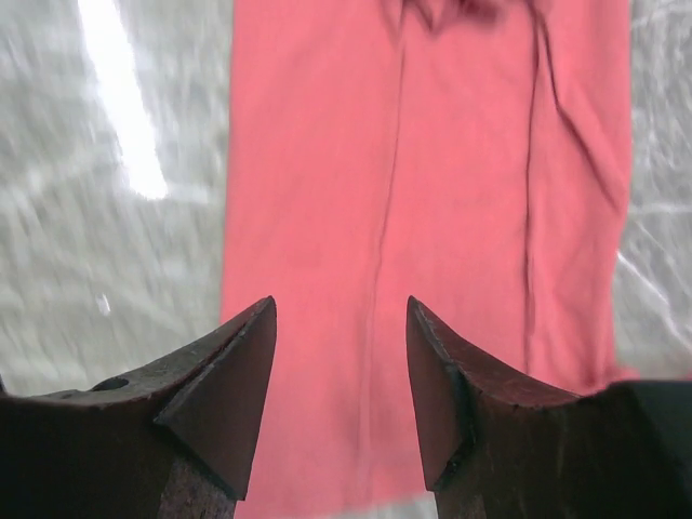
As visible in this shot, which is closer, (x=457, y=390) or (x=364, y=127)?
(x=457, y=390)

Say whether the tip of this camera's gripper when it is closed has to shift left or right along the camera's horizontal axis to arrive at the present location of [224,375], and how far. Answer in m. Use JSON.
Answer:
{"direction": "left", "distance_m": 0.023}

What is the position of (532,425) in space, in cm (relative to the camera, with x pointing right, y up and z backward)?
(1.9, -1.8, -4.5)

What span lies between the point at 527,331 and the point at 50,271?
1.104 feet

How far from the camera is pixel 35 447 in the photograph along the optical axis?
4.4 centimetres

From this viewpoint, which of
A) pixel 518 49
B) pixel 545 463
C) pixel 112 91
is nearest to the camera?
pixel 545 463

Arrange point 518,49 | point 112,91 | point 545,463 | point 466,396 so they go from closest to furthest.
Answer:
point 545,463 → point 466,396 → point 112,91 → point 518,49

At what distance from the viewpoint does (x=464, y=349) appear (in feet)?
0.322

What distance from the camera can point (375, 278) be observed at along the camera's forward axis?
30.4cm

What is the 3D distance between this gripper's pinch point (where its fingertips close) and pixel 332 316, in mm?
154

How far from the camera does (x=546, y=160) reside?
1.043 ft

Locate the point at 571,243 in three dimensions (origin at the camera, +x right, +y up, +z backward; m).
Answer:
(0.167, 0.010, -0.326)

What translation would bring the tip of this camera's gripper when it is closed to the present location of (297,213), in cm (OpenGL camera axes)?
(-3.3, 4.8, -14.3)

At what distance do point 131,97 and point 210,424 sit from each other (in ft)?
0.849

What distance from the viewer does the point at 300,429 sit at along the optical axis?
0.302m

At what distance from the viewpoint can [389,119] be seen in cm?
29.7

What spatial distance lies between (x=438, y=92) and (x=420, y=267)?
4.92 inches

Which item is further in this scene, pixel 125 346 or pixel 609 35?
pixel 609 35

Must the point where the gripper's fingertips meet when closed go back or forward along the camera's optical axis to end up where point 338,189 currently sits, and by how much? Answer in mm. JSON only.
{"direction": "forward", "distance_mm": 146}

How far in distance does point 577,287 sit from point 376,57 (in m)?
0.229

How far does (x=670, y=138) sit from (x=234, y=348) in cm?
38.5

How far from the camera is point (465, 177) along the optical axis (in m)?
0.308

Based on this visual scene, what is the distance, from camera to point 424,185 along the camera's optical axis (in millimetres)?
304

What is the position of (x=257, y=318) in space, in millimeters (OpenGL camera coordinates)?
(-28, -18, -123)

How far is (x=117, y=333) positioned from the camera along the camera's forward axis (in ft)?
0.913

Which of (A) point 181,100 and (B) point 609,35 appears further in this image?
(B) point 609,35

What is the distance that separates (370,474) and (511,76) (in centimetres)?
31.0
